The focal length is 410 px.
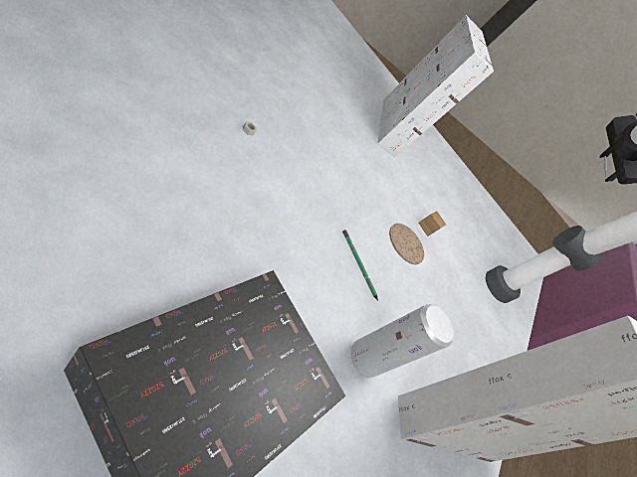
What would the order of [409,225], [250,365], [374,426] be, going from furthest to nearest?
[409,225], [374,426], [250,365]

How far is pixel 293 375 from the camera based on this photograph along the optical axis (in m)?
0.412

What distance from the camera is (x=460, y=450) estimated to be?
22.39 inches

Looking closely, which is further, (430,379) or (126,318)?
(430,379)

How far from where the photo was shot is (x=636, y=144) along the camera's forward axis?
2.744 feet

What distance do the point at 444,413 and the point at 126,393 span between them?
0.360 meters

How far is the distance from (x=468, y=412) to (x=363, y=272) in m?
0.252

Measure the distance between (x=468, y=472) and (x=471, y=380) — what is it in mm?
187

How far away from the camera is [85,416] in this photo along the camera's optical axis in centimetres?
34.3

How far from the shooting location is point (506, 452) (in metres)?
0.567

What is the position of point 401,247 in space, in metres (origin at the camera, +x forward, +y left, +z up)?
(0.757, -0.152, -0.017)

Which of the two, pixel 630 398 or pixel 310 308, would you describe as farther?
pixel 310 308

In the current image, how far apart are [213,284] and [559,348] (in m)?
0.376

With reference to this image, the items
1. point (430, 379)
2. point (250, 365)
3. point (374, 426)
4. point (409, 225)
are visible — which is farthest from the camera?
point (409, 225)

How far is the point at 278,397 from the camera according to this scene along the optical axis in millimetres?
389

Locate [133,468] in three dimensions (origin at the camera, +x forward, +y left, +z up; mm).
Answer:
(297, 132, -165)

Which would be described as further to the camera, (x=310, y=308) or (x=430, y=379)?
(x=430, y=379)

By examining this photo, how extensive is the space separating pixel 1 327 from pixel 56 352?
0.150ft

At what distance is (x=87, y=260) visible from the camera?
1.345 ft

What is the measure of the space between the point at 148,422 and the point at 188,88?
491mm

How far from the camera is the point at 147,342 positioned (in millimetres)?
343

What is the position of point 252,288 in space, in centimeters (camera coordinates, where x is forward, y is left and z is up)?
(43.5, 7.0, -5.3)

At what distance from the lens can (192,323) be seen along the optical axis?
376mm
